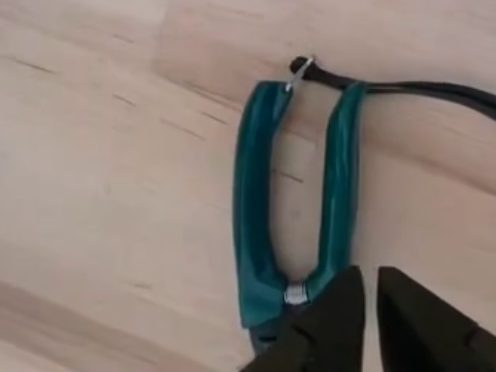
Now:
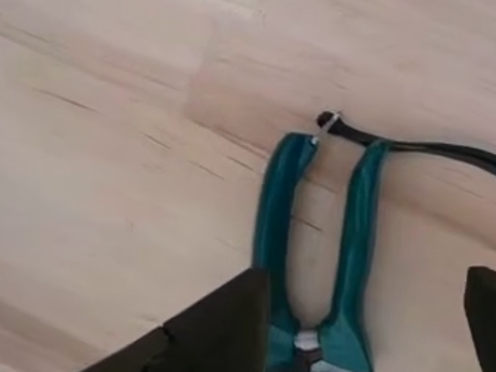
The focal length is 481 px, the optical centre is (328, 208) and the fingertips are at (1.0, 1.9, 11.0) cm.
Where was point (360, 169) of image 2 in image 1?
[337, 116]
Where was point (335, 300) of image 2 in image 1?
[321, 252]
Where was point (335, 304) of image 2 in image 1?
[321, 259]
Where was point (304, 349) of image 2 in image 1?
[293, 303]
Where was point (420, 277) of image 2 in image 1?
[408, 223]
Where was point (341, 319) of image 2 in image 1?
[329, 272]
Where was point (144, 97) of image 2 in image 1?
[109, 55]
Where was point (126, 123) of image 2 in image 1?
[94, 85]
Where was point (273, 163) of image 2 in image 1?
[246, 116]
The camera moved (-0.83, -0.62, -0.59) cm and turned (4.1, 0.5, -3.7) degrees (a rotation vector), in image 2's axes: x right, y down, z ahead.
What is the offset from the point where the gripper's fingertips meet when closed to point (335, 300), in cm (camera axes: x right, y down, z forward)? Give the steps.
In image 1: (321, 252)
Lens distortion: small
With the camera's turn undone = (321, 252) rotated by (-4.1, -0.5, 3.7) degrees = (313, 286)
Parallax in x = 313 - 335 = -22 px
Pixels from centre = 313 - 328 = -15 px
Depth = (focal length · move right - pixels from centre · move ahead) / parallax = (481 · (-0.83) - (-15) · (-0.59)) / (-22) = (-399.23 - 8.85) / (-22) = -408.08 / (-22) = 18.5 cm
Right of the camera = (x - centre x) · depth / focal length = (335 - 328) · 18.5 / 481 = 0.3 cm
Down from the camera = (y - centre y) · depth / focal length = (300 - 208) · 18.5 / 481 = 3.5 cm
From the fingertips = (right, down, depth) - fingertips = (0.3, 3.5, 18.5) - (1.0, 1.9, 11.0) = (-0.7, 1.6, 7.5) cm
Is that point where the fingertips would close? no
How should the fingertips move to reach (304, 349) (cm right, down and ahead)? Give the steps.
In image 1: (293, 303)
Lens distortion: small
With the camera's turn undone = (293, 303) rotated by (-4.1, -0.5, 3.7) degrees = (281, 337)
Parallax in x = 281 - 304 = -23 px
Pixels from centre = 281 - 328 = -47 px
Depth = (focal length · move right - pixels from centre · move ahead) / parallax = (481 · (-0.83) - (-47) · (-0.59)) / (-23) = (-399.23 - 27.73) / (-23) = -426.96 / (-23) = 18.6 cm
Right of the camera = (x - centre x) · depth / focal length = (304 - 328) · 18.6 / 481 = -0.9 cm
Down from the camera = (y - centre y) · depth / focal length = (349 - 208) · 18.6 / 481 = 5.5 cm
From the fingertips = (right, down, depth) - fingertips = (-0.9, 5.5, 18.6) - (1.0, 1.9, 11.0) = (-1.9, 3.6, 7.6) cm
Is that point where the fingertips would close? no
